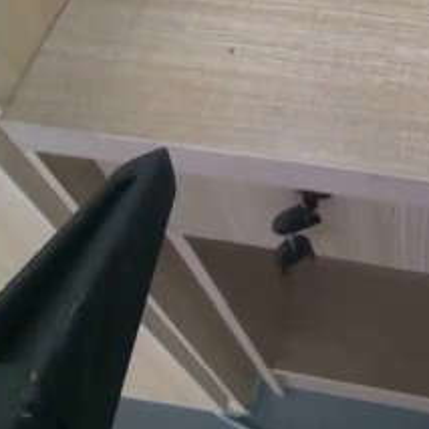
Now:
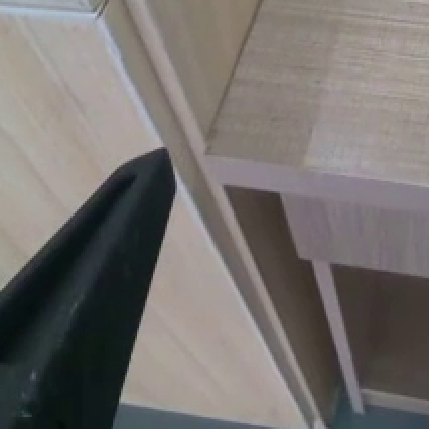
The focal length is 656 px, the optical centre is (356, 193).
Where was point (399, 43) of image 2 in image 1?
[198, 16]
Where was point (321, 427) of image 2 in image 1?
[238, 409]
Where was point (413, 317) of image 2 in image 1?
[328, 300]
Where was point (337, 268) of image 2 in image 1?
[190, 240]
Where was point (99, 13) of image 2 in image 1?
out of view
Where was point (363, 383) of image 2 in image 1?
[274, 364]
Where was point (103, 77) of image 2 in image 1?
out of view
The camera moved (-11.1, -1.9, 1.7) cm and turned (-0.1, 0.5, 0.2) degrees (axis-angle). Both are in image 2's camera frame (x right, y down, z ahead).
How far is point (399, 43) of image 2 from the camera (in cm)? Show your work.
Match in image 1: (198, 16)
Lens distortion: small
With the camera's turn undone = (198, 16) rotated by (0.1, -0.5, -0.2) degrees = (191, 15)
Disparity in x = 191 - 399 = -208 px
Pixels from centre = 191 - 356 = -165 px
Depth = (focal length * move right - pixels from centre * move ahead) / disparity = (656 * (-11.1) - (-165) * 1.7) / (-208) = (-7281.6 - (-280.5)) / (-208) = -7001.1 / (-208) = 33.7 cm
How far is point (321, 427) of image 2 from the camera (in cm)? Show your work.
Match in image 1: (238, 409)
Lens distortion: small
With the camera's turn undone = (238, 409) rotated by (0.1, -0.5, -0.2) degrees = (233, 408)
Disparity in x = 233 - 321 = -88 px
Pixels from centre = 233 - 356 = -123 px
Depth = (focal length * move right - pixels from centre * move ahead) / disparity = (656 * (-11.1) - (-123) * 1.7) / (-88) = (-7281.6 - (-209.1)) / (-88) = -7072.5 / (-88) = 80.4 cm
